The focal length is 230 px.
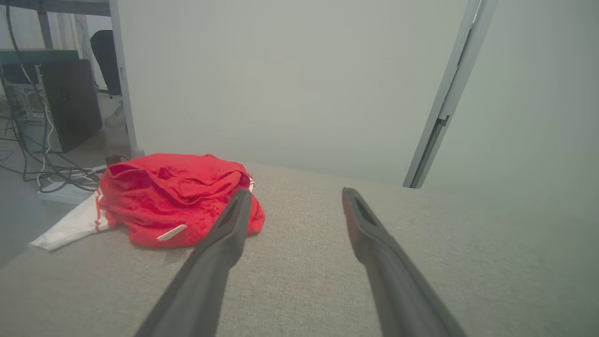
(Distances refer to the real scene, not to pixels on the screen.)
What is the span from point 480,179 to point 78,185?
61.19 inches

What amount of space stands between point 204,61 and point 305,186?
523mm

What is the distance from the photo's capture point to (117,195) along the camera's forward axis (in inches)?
10.44

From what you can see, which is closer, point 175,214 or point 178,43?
point 175,214

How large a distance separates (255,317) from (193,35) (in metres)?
0.736

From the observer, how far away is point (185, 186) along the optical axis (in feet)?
1.017

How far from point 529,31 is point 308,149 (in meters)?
0.690

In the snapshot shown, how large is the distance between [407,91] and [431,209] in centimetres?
42.2

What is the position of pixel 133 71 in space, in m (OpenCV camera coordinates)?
(-0.516, -0.335, 0.691)

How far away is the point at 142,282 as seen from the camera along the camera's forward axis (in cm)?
22.5

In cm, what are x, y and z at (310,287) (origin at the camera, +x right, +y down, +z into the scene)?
(1.1, 11.2, 24.0)

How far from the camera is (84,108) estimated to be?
1.397 m

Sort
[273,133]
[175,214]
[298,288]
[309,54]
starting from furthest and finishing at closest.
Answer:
[273,133] > [309,54] > [175,214] > [298,288]

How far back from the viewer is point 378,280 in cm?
6.7

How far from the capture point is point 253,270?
0.249 meters

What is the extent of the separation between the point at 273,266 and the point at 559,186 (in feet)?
3.468

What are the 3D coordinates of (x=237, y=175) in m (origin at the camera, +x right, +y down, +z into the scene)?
(-0.095, -0.007, 0.348)

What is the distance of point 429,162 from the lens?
0.780 m

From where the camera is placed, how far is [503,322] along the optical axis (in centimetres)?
22.6

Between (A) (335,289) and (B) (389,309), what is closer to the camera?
(B) (389,309)

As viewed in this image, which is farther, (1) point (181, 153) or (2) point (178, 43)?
(1) point (181, 153)

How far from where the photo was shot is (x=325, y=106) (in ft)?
2.324

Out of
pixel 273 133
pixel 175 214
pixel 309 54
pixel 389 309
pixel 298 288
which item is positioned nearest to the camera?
pixel 389 309
